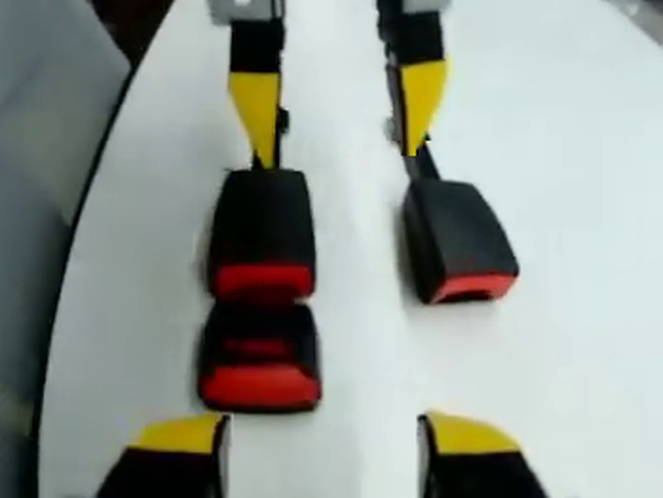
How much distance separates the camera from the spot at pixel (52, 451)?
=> About 138 millimeters from the camera.
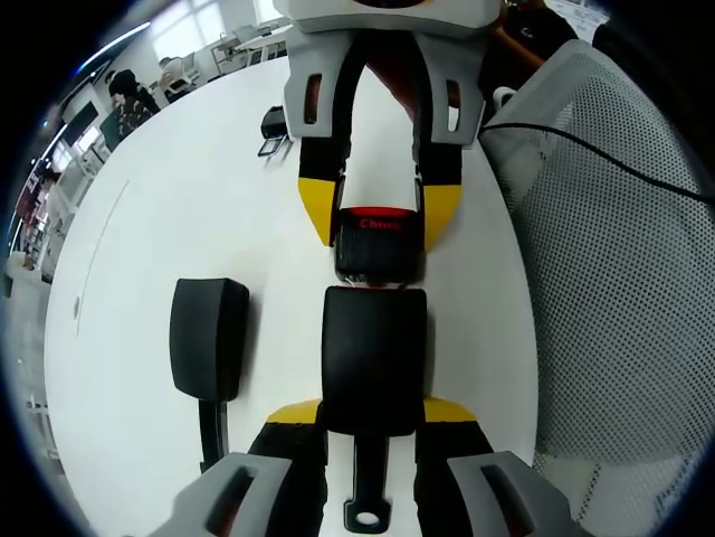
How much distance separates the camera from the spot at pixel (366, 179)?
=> About 167 millimeters from the camera.
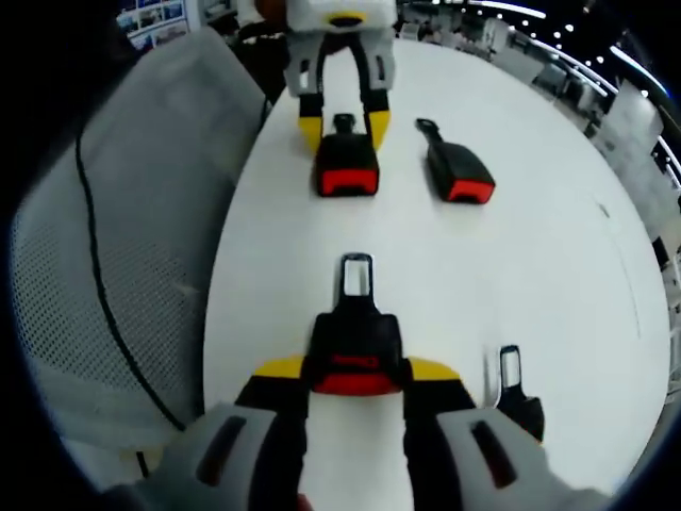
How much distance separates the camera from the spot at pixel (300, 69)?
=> About 141 millimeters from the camera.
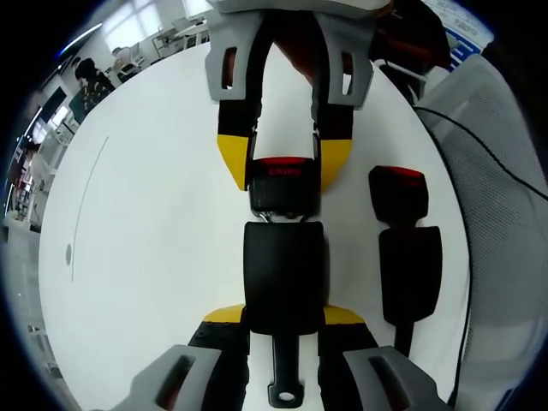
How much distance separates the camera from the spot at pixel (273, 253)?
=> About 104 millimeters from the camera.
